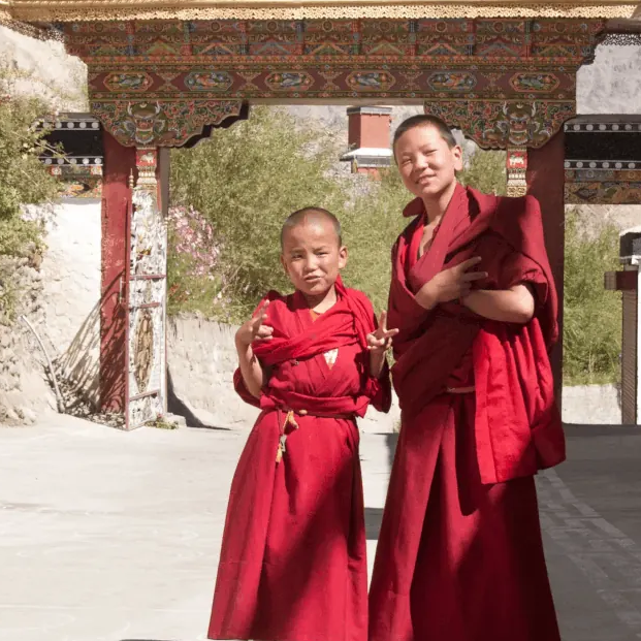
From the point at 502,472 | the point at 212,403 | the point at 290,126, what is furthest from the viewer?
the point at 290,126

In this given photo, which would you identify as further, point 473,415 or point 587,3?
point 587,3

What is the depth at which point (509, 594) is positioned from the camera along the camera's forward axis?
12.5 feet

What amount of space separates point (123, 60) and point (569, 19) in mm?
4091

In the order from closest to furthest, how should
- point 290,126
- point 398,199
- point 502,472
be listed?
point 502,472 < point 290,126 < point 398,199

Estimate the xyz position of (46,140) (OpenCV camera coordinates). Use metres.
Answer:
(-2.60, -1.71, 13.30)

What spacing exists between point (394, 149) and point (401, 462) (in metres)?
0.90

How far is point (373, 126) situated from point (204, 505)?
88.8 feet

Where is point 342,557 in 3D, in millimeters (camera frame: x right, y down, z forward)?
(61, 668, 3913)

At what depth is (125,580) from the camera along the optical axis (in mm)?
5776

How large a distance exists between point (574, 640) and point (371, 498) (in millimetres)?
3962

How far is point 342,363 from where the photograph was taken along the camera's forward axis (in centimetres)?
399

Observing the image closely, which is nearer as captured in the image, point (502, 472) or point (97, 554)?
point (502, 472)

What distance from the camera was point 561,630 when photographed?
4811 mm

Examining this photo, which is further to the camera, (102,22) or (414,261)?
(102,22)

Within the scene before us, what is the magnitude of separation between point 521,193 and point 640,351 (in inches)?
318

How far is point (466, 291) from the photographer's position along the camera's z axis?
3.90 m

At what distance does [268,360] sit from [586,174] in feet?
31.2

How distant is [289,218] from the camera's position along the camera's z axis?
4024 millimetres

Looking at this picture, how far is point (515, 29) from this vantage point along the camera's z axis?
41.5 ft

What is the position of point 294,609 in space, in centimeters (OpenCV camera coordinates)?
(-7, 80, 383)

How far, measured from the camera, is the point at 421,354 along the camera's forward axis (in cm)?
397

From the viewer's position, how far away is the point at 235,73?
12.9m
